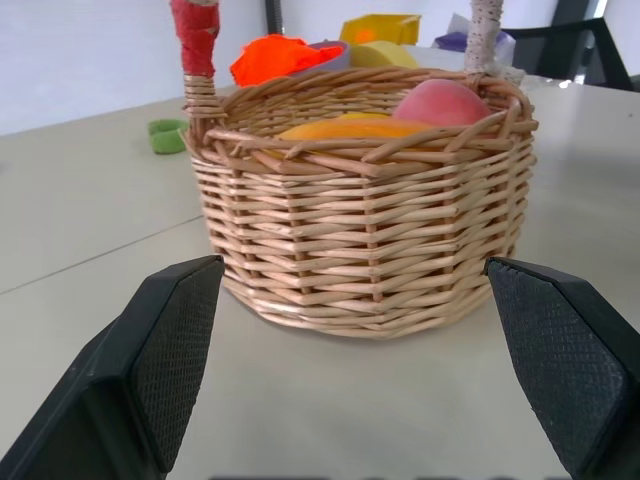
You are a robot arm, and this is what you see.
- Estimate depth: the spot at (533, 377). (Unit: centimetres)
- The spot at (533, 377) sits about 8.2 cm away.
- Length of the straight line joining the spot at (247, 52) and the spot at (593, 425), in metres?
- 0.625 m
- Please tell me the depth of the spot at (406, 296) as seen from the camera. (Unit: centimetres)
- It's 19.5 cm away.
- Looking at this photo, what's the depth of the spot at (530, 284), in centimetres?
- Depth: 8.3 cm.
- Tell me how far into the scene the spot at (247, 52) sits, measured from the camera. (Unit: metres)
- That's 0.587 m.
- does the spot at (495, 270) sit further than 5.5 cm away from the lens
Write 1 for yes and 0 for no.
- 1
